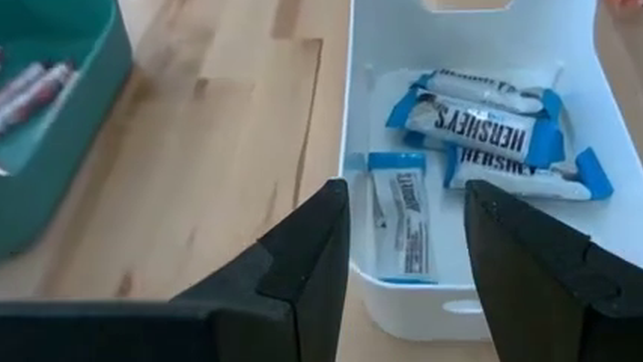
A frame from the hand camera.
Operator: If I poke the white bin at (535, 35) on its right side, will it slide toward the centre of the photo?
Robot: yes
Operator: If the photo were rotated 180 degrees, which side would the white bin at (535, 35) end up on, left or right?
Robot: left
